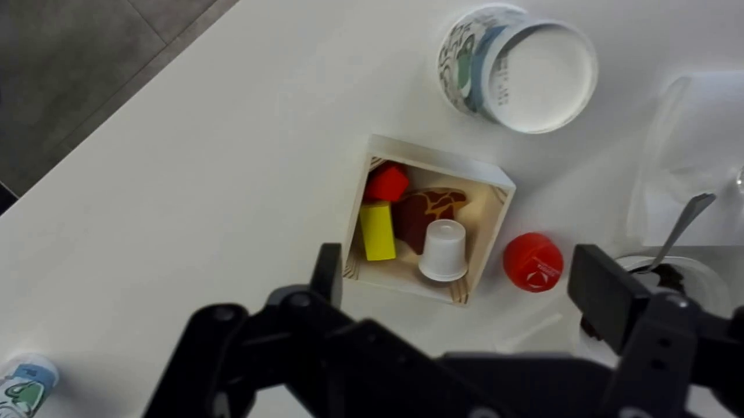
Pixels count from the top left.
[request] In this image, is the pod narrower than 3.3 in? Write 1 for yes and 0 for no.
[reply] 1
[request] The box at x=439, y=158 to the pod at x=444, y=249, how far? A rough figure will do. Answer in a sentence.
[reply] The box and the pod are 3 in apart.
